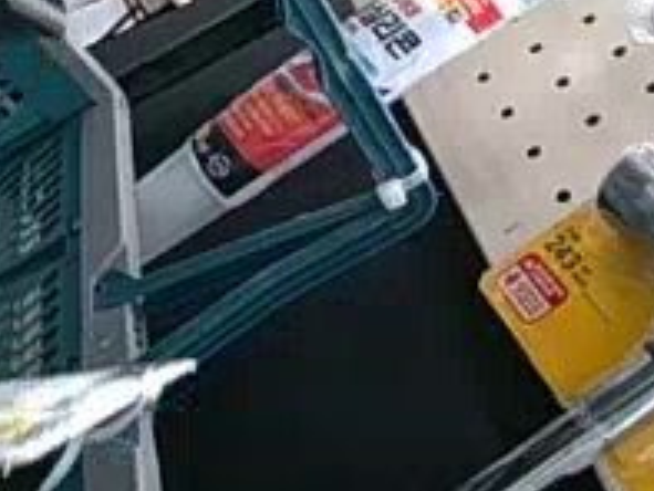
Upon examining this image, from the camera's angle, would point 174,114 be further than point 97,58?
No

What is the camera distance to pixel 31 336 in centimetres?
27.0

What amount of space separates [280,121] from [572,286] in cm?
13.3

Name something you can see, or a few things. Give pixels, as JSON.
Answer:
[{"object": "card", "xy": [1, 419]}]

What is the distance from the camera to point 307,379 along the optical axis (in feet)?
1.050

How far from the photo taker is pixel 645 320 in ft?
0.617

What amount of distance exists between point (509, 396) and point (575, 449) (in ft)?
0.354

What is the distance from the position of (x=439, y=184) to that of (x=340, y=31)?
0.543 feet

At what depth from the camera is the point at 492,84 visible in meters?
0.342

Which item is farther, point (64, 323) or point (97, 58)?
point (97, 58)

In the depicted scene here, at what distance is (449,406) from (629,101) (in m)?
0.152

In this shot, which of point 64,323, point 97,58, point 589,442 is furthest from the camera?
point 97,58

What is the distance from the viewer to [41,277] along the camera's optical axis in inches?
11.25

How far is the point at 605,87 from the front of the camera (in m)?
0.310

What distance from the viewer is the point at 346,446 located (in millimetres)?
293

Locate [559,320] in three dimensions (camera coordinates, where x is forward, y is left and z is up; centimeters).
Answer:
(20.1, -6.6, -2.1)

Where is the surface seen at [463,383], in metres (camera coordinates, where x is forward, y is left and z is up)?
(0.283, -0.054, -0.054)

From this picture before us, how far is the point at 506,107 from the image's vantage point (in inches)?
13.04
